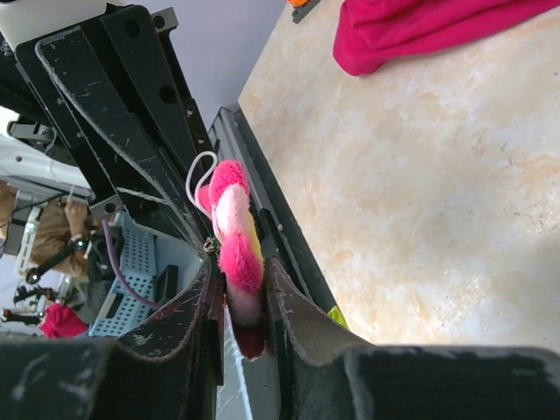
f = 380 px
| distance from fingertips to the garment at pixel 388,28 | 0.289 m. |
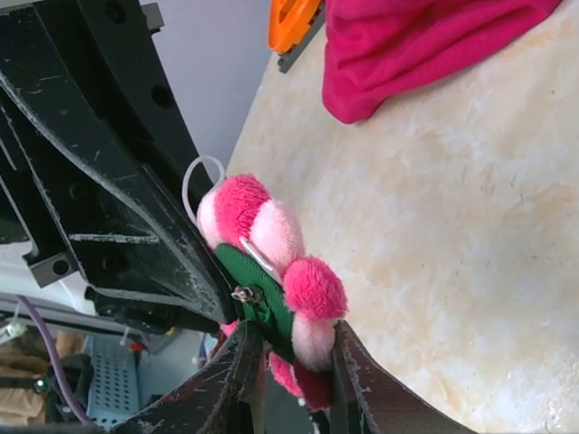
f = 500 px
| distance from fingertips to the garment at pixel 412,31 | 0.271 m. |
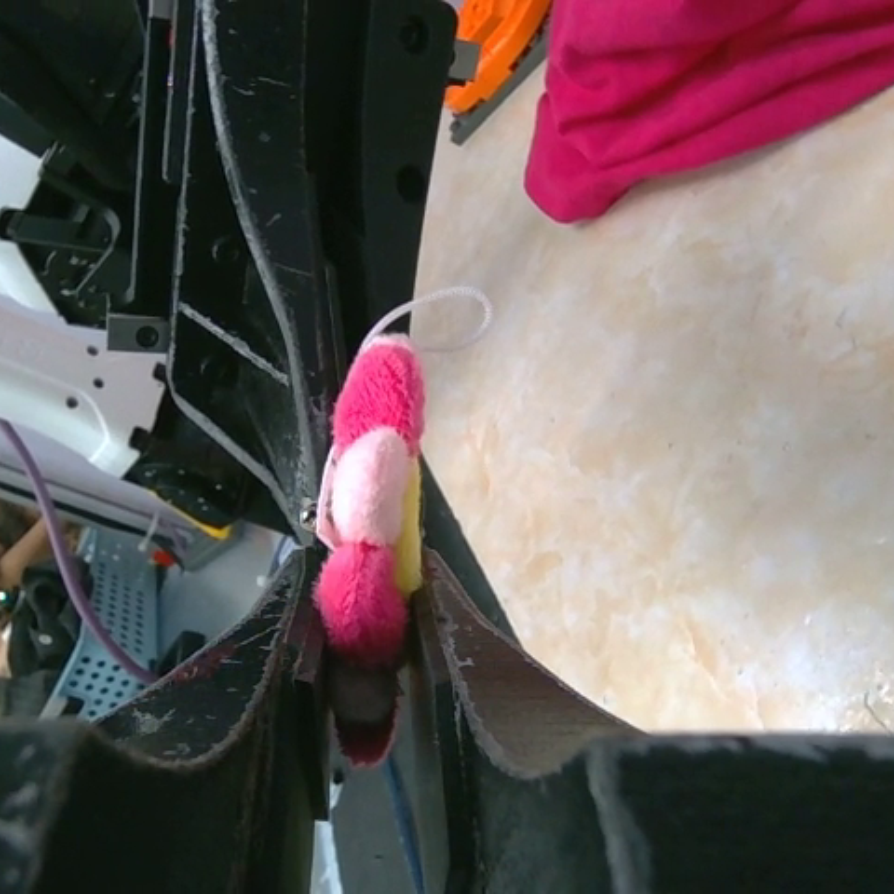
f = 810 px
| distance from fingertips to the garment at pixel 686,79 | 0.302 m. |
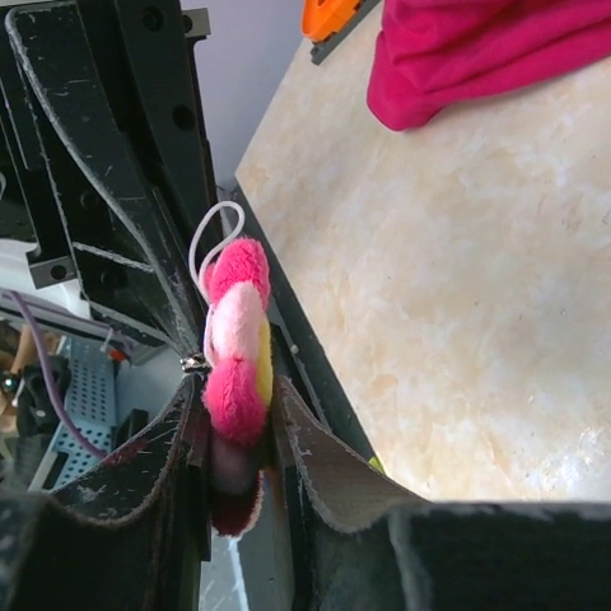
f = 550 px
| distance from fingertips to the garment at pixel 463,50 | 0.287 m. |
